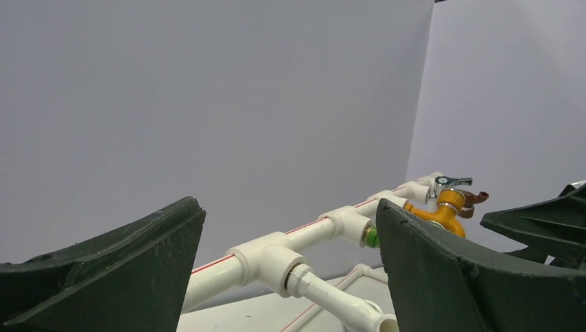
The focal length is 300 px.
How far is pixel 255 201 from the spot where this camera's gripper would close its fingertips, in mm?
662

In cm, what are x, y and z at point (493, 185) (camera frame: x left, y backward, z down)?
(-54.1, -82.0, 4.2)

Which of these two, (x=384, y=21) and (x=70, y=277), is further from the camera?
(x=384, y=21)

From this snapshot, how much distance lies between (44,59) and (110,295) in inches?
26.25

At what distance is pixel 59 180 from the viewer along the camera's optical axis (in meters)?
0.59

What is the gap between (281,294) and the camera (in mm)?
239

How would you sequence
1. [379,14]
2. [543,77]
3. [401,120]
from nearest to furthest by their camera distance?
[543,77]
[379,14]
[401,120]

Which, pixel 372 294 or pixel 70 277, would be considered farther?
pixel 372 294

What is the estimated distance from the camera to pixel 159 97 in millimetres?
630

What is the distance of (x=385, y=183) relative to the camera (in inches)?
40.03

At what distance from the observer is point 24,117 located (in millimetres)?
547

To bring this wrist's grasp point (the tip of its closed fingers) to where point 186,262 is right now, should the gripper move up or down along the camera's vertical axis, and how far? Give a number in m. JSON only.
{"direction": "down", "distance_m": 0.023}

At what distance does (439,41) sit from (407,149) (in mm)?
359

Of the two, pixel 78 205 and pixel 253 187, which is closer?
pixel 78 205

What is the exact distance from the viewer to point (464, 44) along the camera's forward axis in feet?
2.92

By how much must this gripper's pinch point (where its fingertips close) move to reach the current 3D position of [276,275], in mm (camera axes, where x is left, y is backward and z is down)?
(12, -89, 68)

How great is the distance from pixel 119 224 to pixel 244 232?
29.6cm

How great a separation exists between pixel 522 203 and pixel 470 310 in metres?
0.88

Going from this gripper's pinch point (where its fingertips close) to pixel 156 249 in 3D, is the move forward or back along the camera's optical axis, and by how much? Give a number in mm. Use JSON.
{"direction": "back", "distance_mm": 48}

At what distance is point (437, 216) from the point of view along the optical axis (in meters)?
0.45

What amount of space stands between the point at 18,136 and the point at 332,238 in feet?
1.99

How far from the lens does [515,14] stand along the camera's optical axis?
773 millimetres

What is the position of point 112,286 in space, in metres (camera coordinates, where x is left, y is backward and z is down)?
(0.049, -0.078, 0.031)

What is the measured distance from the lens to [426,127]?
3.283ft

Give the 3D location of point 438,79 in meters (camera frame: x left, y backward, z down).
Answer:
(-0.457, -0.963, -0.290)

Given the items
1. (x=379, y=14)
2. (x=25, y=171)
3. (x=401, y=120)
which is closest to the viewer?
(x=25, y=171)

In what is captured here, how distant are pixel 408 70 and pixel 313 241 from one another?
0.81m
